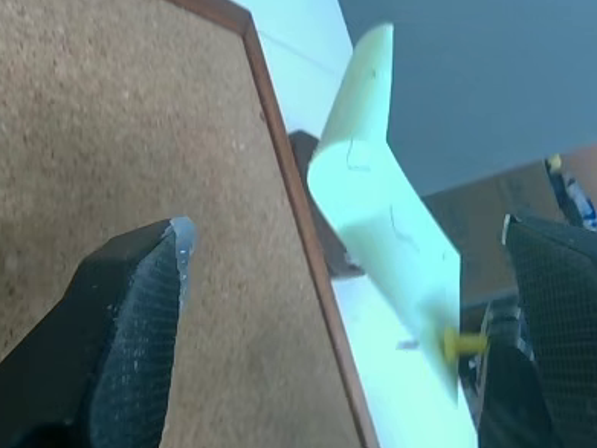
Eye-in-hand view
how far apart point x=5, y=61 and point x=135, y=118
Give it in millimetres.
Best guess: 52 millimetres.

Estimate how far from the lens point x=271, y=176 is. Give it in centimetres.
About 28.7 centimetres.

